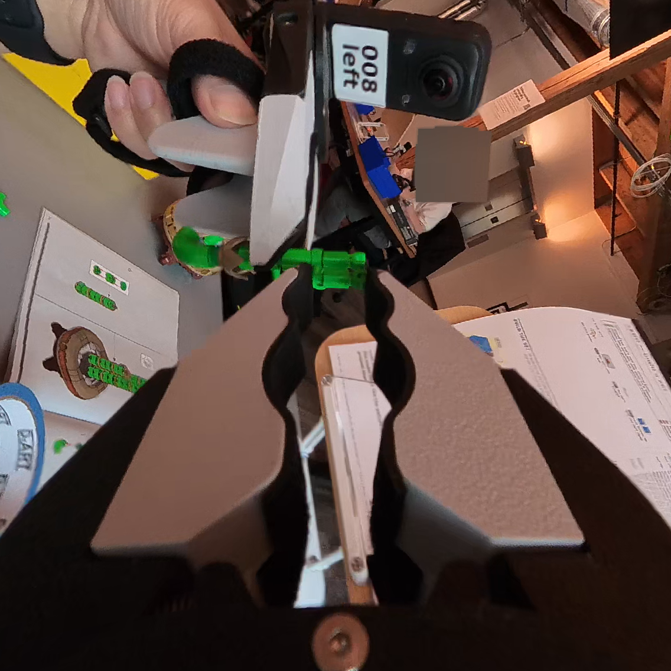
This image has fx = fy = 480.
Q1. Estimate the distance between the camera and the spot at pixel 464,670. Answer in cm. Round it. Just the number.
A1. 5

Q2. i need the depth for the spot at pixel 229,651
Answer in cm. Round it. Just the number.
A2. 5

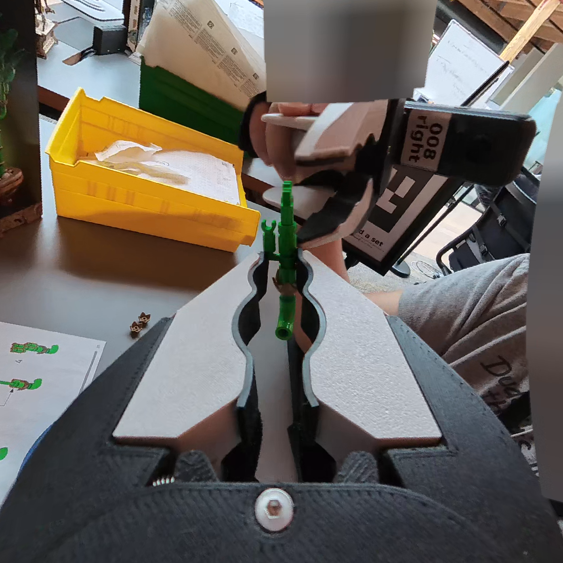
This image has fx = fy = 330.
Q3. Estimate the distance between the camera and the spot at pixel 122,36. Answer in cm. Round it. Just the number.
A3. 88

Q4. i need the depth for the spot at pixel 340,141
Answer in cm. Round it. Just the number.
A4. 14

